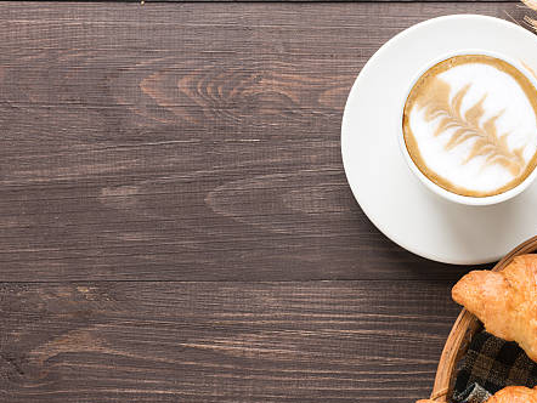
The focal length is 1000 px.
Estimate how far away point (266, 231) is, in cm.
65.4
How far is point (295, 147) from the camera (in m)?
0.654
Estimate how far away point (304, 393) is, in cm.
65.5
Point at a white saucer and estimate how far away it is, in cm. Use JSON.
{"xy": [405, 189], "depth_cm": 61.3}
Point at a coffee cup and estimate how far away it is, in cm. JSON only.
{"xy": [479, 128], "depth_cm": 58.1}
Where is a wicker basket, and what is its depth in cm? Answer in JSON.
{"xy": [473, 324], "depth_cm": 59.6}
